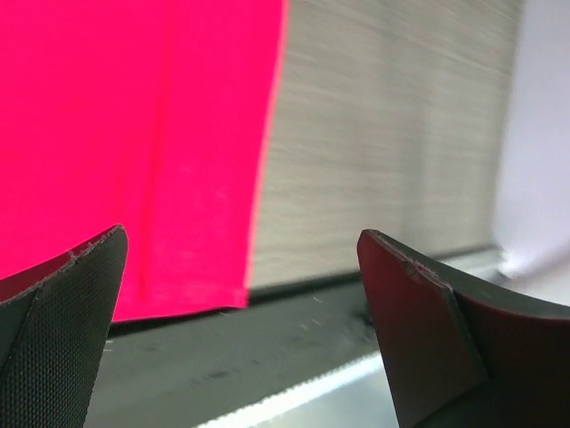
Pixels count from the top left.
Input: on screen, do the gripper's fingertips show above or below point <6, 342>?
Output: above
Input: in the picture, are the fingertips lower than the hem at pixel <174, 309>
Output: no
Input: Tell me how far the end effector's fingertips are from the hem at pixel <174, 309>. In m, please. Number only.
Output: 0.201
